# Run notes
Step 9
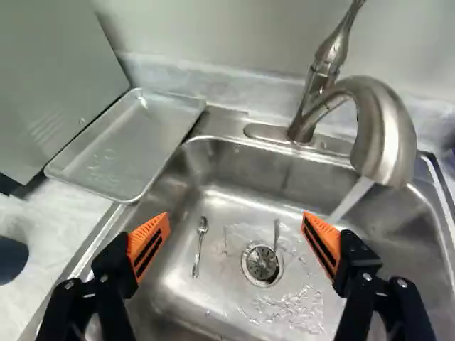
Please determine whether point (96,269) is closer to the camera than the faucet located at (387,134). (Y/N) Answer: Y.
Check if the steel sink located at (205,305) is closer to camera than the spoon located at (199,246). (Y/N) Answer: Y.
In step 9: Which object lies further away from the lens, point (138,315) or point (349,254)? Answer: Point (138,315).
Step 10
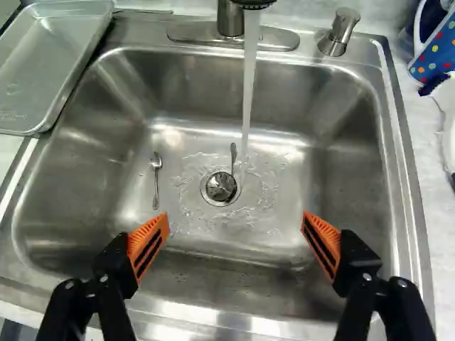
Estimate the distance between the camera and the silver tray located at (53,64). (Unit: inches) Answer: Approx. 12 inches.
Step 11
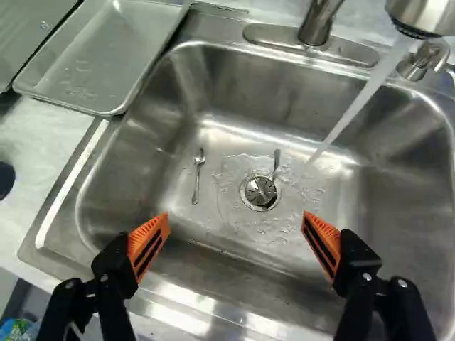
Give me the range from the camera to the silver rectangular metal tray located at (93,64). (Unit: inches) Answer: Approx. 12 inches.
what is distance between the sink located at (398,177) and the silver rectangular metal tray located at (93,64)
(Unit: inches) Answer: Approx. 26 inches.
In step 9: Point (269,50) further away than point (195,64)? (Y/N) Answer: N.
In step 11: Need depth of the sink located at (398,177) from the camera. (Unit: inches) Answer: Approx. 14 inches.
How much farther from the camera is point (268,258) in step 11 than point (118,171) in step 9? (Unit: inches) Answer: 2 inches.
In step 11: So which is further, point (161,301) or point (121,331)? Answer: Point (161,301).
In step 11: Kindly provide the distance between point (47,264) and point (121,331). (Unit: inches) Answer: Approx. 10 inches.
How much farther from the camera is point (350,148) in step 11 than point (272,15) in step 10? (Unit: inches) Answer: 4 inches.
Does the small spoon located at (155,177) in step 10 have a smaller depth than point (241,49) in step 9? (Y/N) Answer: N.
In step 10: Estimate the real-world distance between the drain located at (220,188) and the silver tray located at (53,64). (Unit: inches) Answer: Approx. 17 inches.
